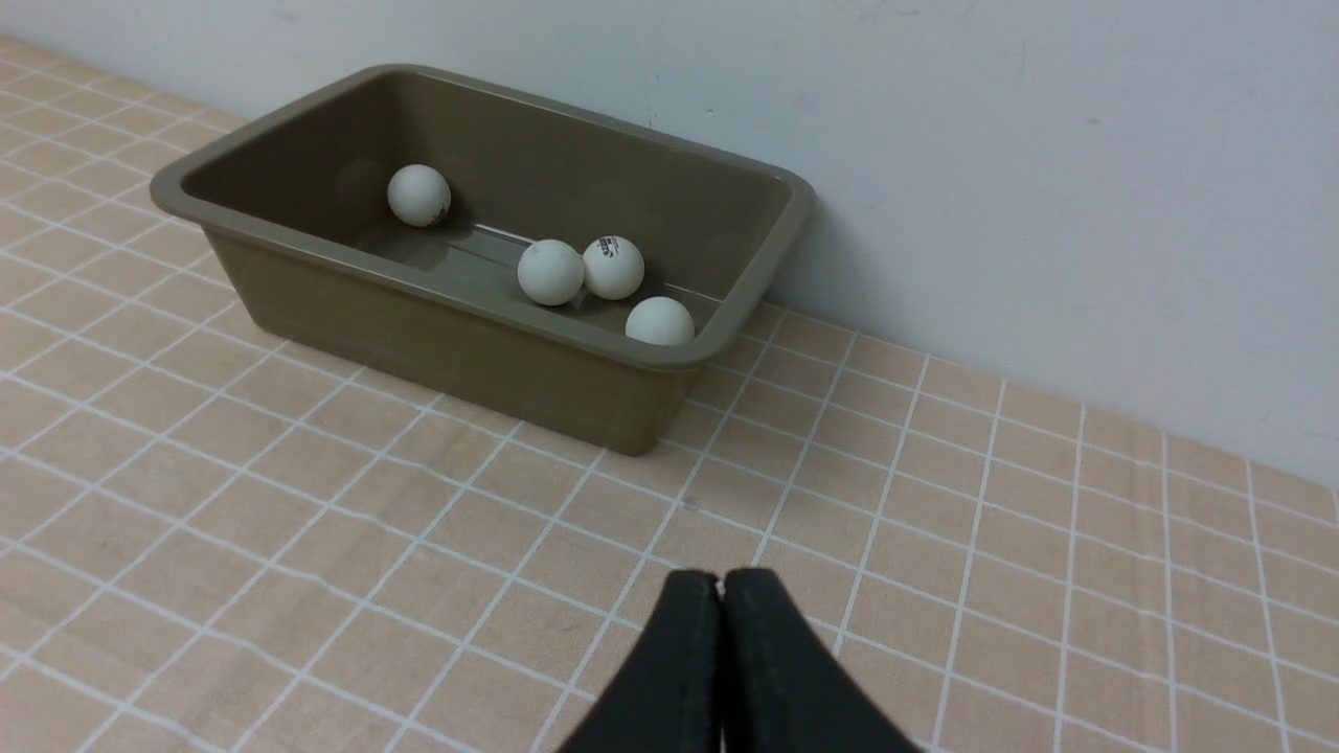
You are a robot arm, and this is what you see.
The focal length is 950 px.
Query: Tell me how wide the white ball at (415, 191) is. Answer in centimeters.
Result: That'd be about 3.9 centimeters.
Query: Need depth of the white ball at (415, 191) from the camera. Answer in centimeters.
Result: Estimated at 61.3 centimeters.
